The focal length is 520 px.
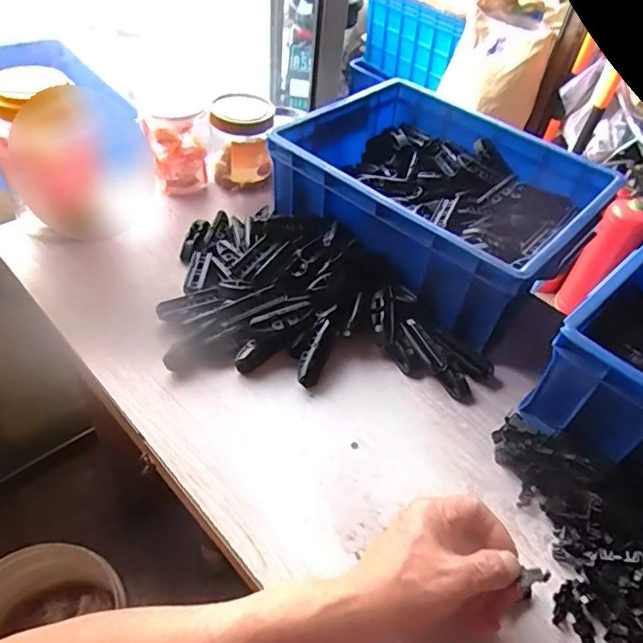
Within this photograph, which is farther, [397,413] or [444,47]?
[444,47]

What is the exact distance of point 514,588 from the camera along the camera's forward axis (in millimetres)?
362

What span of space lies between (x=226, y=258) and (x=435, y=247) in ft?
0.80

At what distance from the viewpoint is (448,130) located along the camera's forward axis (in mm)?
708

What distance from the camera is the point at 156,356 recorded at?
0.52m

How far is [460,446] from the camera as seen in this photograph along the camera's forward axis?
0.49 meters

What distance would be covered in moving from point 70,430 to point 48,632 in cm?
98.8

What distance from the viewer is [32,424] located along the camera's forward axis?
1178 millimetres

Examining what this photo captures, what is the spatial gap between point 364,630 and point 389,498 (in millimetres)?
131

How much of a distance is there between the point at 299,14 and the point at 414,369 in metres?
2.05

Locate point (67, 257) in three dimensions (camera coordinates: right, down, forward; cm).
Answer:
(-30.3, -7.7, 62.1)

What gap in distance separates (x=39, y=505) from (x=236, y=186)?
3.024 feet

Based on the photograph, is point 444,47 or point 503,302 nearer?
point 503,302

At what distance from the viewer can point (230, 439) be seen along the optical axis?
0.47m

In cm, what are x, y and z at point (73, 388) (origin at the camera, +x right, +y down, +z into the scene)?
(-56.1, 15.2, 117.9)

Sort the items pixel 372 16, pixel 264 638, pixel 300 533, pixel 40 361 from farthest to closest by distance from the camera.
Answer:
pixel 372 16, pixel 40 361, pixel 300 533, pixel 264 638

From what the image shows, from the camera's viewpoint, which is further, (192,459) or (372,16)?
(372,16)

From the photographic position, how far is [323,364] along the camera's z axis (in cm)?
52.3

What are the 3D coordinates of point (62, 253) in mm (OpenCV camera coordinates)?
(-308, -81, 622)

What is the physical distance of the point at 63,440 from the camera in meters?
1.21

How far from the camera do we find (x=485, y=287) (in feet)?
1.64

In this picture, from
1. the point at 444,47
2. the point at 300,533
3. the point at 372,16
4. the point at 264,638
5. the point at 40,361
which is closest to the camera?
the point at 264,638

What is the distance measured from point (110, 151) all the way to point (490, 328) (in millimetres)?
498
